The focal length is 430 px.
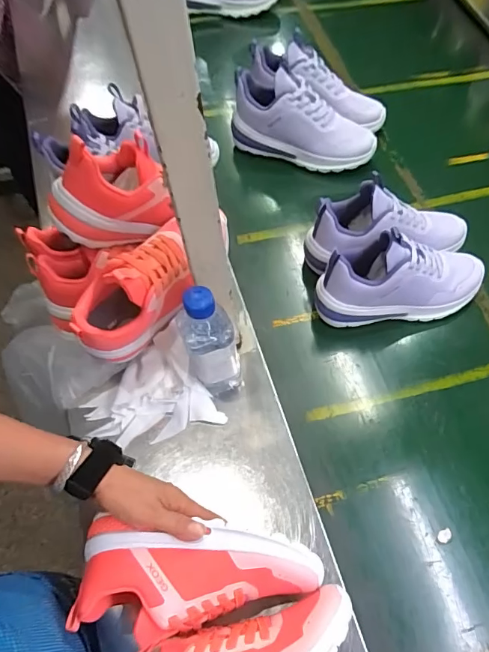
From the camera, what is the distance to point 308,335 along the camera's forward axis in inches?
26.06

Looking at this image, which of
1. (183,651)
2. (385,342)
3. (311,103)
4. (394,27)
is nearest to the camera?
(183,651)

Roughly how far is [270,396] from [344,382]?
0.383ft

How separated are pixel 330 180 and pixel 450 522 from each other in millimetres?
654

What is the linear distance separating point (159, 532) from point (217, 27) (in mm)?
1155

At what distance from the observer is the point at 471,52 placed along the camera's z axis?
1.274 metres

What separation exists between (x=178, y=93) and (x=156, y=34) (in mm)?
37

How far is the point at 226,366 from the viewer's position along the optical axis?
0.534 metres

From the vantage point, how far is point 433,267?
0.611 m

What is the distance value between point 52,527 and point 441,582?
1068mm

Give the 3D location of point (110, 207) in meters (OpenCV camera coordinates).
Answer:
(-0.146, -0.121, 0.561)

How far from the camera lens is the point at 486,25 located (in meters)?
1.176

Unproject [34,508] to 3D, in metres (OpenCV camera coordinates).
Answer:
(-0.565, 0.518, 1.180)

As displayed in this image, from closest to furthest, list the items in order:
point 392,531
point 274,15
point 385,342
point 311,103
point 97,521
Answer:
point 97,521, point 392,531, point 385,342, point 311,103, point 274,15

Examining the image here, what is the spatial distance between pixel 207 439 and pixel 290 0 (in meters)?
1.077

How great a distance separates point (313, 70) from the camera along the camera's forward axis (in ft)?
2.828

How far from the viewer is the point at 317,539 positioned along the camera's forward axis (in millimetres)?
450

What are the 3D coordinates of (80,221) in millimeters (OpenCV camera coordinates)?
(-178, -103, 556)

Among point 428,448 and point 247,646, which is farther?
point 428,448

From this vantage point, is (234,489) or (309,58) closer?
(234,489)

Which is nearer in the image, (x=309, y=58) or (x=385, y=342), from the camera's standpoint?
(x=385, y=342)

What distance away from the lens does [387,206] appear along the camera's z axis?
0.640 meters

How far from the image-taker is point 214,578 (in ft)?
1.191
